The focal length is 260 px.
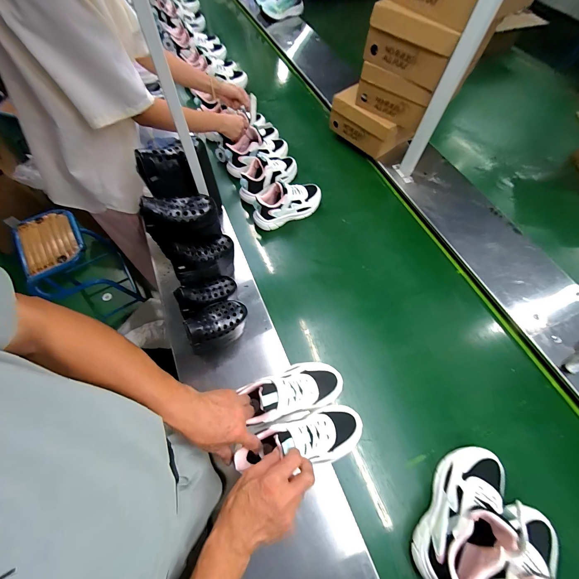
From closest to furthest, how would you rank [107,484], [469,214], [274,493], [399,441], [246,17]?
[107,484] < [274,493] < [399,441] < [469,214] < [246,17]

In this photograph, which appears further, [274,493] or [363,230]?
[363,230]

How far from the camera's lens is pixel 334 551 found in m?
0.451

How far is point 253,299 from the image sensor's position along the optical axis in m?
0.648

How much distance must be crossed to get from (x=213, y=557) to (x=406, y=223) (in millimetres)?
870

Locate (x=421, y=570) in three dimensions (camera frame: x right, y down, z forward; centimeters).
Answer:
(22.3, 47.4, 43.7)

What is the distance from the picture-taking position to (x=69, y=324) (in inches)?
12.23

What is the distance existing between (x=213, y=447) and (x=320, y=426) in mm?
189

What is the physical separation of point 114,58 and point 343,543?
1.016 metres

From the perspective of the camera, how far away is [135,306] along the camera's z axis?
1.316 metres

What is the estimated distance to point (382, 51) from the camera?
70.3cm

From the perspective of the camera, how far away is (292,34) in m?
1.439

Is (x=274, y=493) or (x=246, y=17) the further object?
(x=246, y=17)

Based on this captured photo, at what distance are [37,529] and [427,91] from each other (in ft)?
3.412

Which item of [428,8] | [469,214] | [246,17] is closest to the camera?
[428,8]

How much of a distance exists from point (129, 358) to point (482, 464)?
2.112 feet

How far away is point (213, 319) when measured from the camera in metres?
0.501

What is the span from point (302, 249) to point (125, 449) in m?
0.623

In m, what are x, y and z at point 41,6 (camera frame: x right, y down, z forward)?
(-0.413, -0.470, 0.431)

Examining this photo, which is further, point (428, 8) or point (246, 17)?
point (246, 17)

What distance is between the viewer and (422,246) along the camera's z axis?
789 millimetres

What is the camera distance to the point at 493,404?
22.18 inches

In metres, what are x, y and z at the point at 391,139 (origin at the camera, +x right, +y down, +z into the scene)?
(0.339, -0.498, 0.862)
